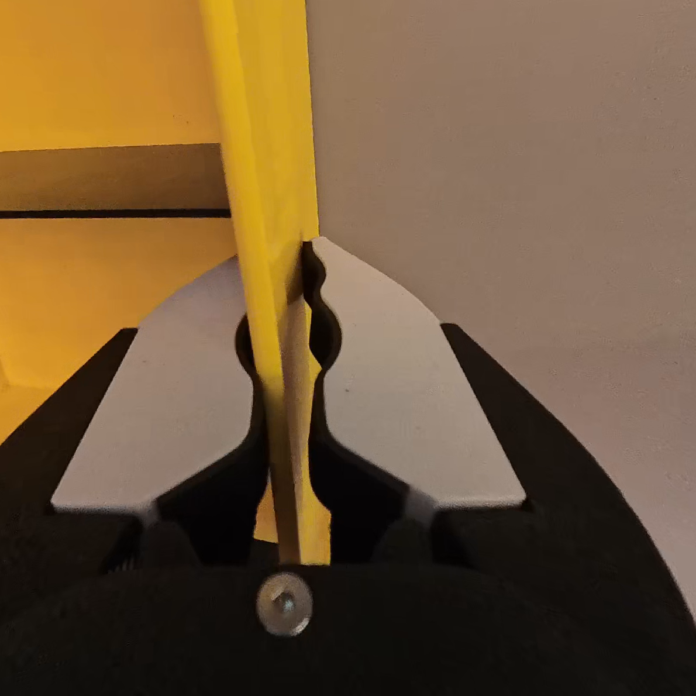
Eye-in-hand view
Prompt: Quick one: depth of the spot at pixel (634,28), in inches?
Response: 5.1

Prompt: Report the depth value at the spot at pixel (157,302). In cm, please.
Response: 19.3

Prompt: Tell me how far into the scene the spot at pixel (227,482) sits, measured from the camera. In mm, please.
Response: 72

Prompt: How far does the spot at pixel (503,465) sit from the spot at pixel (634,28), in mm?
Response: 131

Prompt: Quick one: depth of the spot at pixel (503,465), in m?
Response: 0.076

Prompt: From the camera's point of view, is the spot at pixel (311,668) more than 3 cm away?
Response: yes

